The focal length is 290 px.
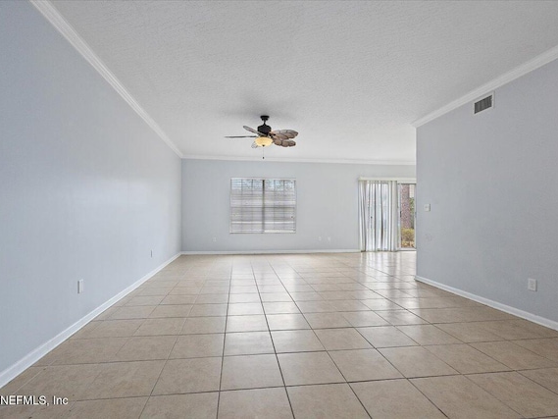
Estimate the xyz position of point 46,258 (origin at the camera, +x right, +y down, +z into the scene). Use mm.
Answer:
(-1796, 379, 2174)

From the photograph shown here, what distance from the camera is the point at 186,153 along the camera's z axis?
7.46m

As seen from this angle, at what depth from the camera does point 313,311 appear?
10.5ft

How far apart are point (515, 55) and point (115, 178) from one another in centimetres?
452

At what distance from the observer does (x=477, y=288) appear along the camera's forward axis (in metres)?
3.67

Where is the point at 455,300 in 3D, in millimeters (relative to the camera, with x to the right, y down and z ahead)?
(2235, 1157, 3671)

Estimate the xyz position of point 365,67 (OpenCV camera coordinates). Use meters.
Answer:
(0.93, -1.54, 3.12)

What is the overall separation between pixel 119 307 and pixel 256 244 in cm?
494

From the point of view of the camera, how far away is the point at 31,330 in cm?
201

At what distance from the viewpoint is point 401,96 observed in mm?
3903

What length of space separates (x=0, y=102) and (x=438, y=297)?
185 inches

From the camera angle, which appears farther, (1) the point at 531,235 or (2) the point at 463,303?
(2) the point at 463,303

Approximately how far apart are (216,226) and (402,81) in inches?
228

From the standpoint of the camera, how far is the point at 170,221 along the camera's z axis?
6.39m

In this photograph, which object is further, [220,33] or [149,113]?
[149,113]

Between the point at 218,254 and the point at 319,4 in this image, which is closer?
the point at 319,4

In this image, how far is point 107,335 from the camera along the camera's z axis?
8.29 ft

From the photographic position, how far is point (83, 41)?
2.59m

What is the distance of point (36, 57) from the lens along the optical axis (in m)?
2.08

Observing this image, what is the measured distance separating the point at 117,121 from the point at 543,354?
481cm

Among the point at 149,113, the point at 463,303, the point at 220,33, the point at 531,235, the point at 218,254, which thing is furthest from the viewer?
the point at 218,254

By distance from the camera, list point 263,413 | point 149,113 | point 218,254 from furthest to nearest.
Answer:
point 218,254 → point 149,113 → point 263,413

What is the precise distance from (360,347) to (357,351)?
79mm
